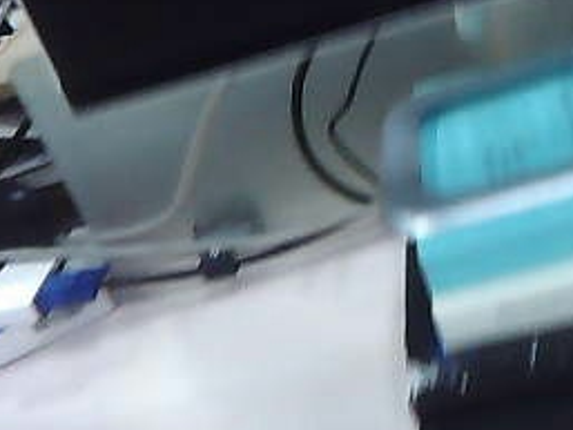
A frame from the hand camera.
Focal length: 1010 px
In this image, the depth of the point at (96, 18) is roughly 45.6 centimeters.
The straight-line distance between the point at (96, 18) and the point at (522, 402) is 24.7 centimeters.
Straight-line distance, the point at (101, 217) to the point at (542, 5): 33.0 centimeters.
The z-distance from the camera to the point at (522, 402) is 43.0 centimeters.
